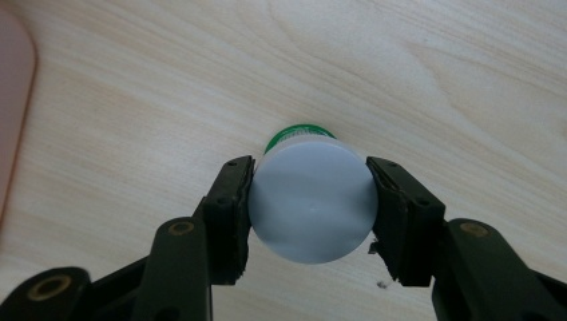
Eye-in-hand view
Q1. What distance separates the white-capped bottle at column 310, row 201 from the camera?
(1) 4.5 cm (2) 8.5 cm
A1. 2

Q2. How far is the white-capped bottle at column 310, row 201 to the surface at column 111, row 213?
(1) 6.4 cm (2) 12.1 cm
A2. 2

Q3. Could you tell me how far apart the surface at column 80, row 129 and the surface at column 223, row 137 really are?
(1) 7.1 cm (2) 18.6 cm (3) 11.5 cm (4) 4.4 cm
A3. 1

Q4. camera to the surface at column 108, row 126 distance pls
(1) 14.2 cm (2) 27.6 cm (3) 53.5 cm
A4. 1

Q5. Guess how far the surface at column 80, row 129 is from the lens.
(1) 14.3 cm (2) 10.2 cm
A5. 1

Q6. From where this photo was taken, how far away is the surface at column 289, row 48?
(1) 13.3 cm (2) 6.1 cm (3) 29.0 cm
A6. 1

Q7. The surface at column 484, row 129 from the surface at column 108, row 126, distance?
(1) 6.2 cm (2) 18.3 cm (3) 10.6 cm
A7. 2

